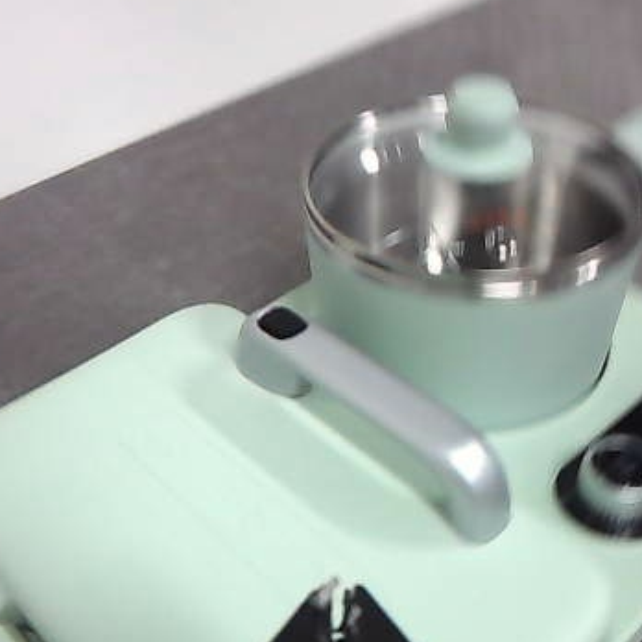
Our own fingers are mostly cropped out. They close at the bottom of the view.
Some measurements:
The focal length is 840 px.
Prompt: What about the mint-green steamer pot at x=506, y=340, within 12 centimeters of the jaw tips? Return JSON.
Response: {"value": false}

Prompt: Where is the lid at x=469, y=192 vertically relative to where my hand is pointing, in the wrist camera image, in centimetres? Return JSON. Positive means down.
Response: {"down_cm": -3.3}

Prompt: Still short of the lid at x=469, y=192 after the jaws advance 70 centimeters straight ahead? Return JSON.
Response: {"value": false}

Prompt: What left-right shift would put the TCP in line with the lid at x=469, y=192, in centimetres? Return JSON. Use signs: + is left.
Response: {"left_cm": -5.7}

